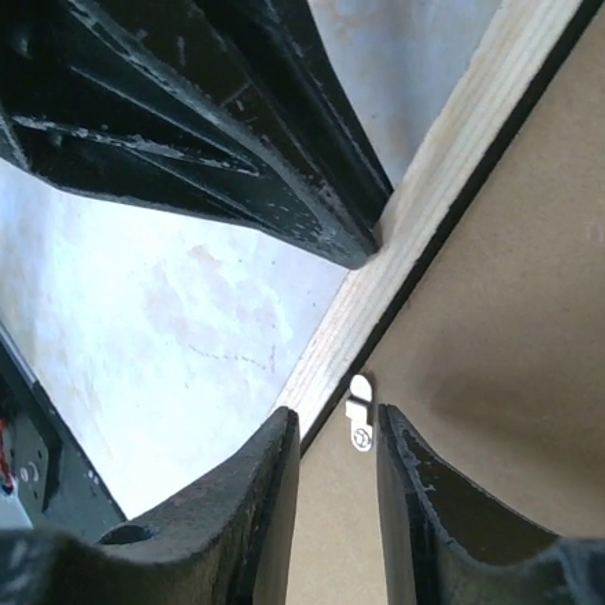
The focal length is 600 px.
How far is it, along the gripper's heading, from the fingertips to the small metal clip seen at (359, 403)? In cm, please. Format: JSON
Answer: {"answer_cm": 1.4}
